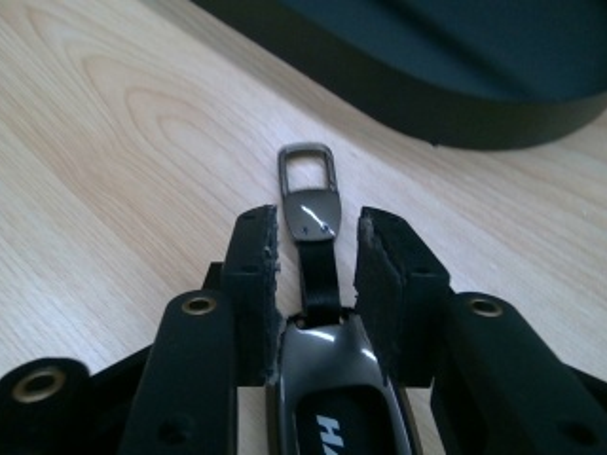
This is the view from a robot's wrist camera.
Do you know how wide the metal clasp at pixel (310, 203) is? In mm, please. 21
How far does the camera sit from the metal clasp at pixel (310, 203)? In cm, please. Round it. 15
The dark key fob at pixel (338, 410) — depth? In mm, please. 102
